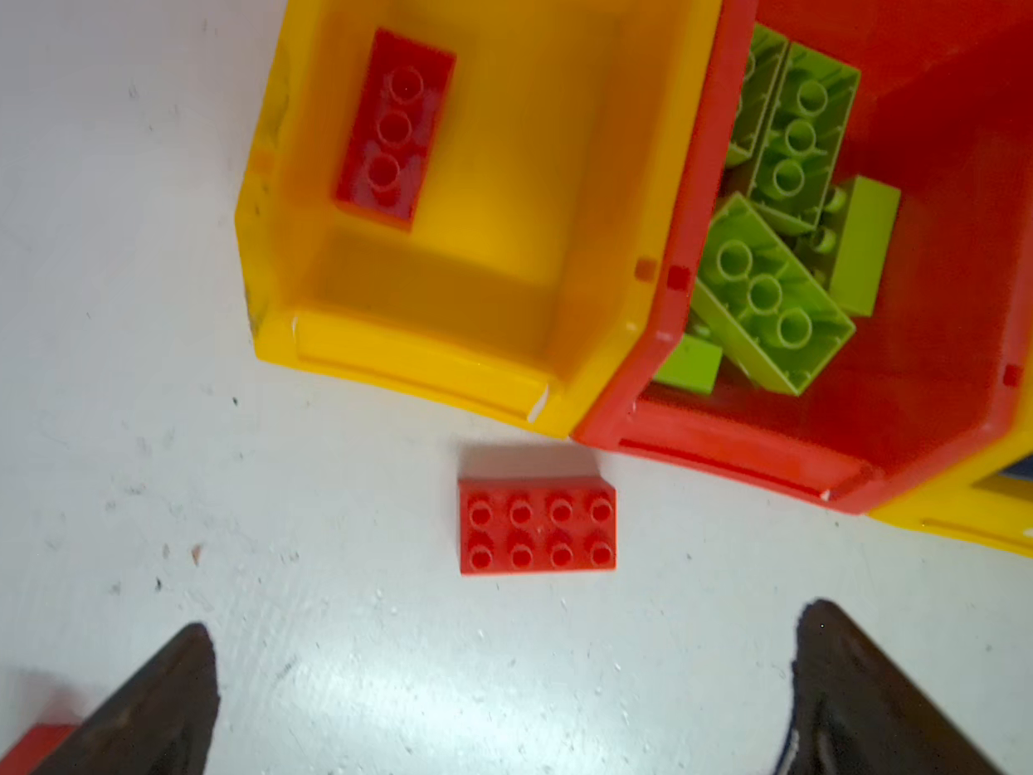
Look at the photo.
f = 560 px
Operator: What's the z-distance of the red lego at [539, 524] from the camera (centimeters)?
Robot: The depth is 22.4 cm.
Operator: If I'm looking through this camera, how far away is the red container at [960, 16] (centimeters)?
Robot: That's 19.3 cm.
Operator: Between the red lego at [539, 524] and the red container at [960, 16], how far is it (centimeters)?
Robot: They're about 22.7 cm apart.
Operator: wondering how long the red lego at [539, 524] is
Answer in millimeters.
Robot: About 62 mm.
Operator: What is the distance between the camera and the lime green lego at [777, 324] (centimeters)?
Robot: Roughly 19.8 cm from the viewpoint.
